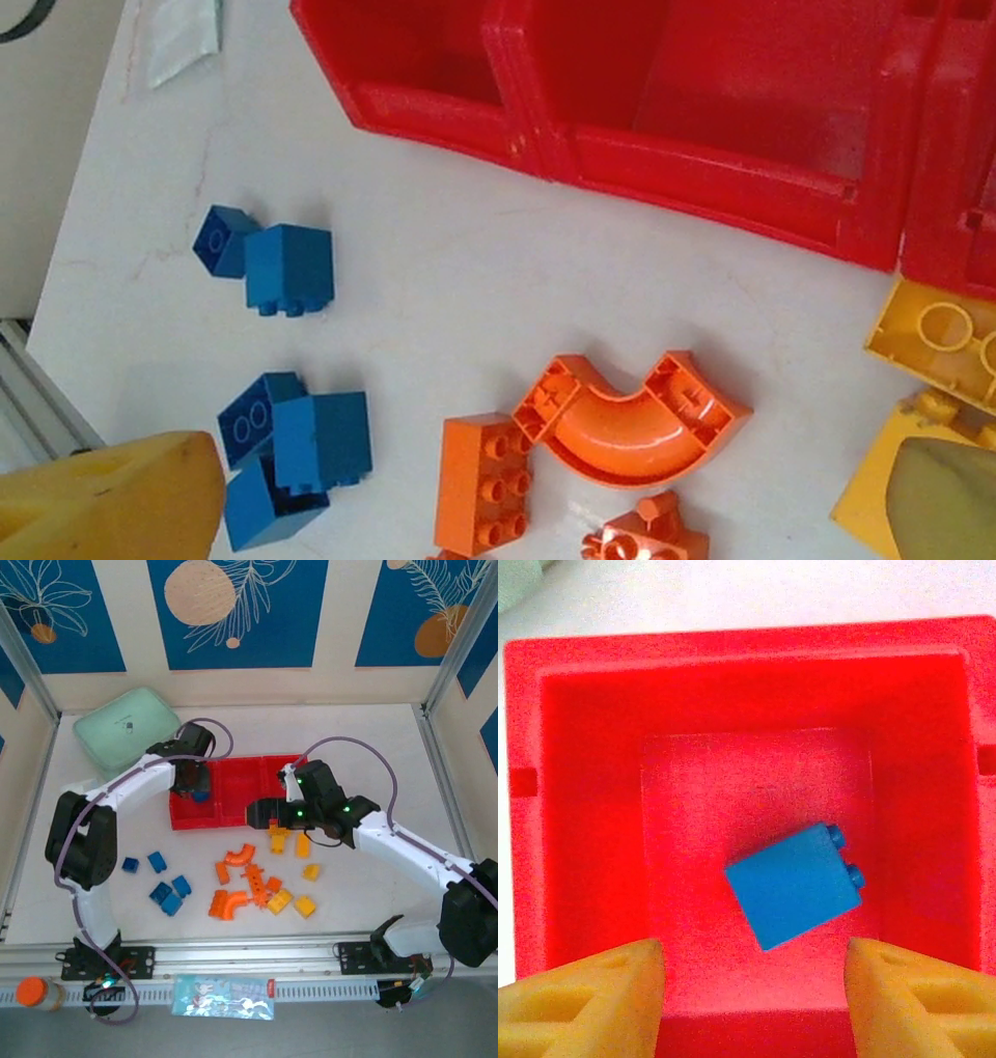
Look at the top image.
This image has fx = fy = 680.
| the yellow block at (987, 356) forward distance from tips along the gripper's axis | 8 cm |
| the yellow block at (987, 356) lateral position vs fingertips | Right by 12 cm |
